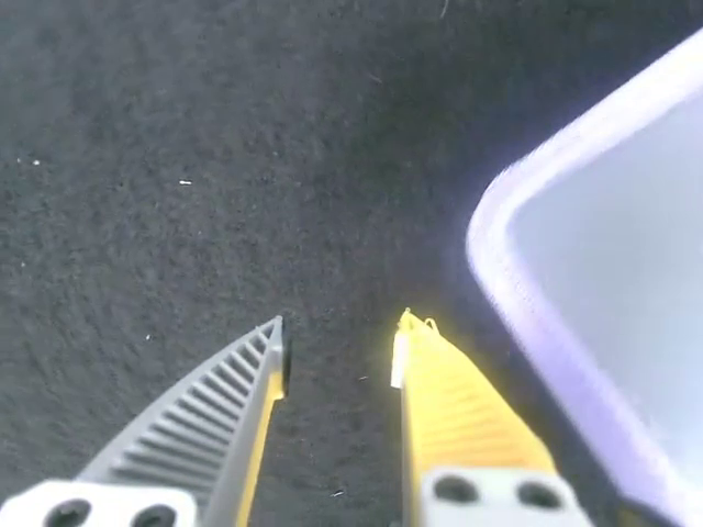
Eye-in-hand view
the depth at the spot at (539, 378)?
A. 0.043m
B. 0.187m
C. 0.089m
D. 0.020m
B
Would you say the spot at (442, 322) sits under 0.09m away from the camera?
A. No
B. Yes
A
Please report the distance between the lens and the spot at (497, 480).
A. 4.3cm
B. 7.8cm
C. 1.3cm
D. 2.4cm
B
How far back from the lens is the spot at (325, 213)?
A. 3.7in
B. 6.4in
B
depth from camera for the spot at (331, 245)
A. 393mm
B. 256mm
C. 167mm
C
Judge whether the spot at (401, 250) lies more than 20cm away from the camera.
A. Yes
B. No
B
